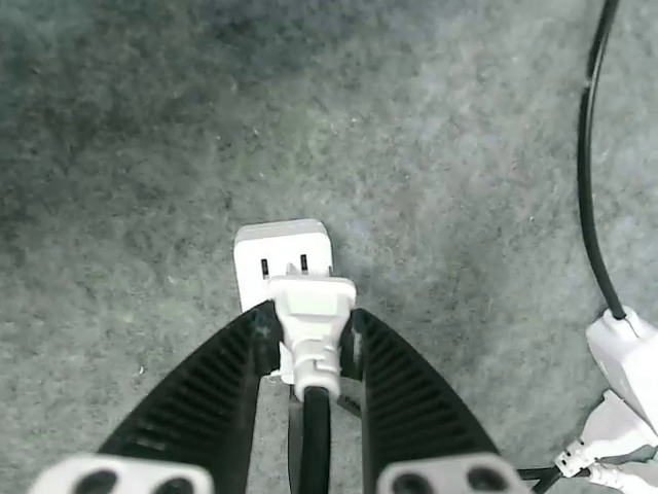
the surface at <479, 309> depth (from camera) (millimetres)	178
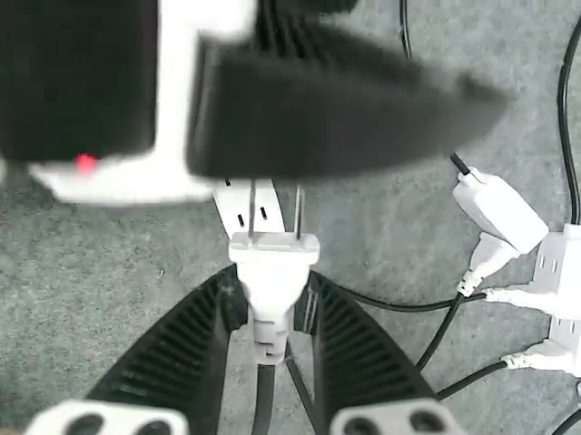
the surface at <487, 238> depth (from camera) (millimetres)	246
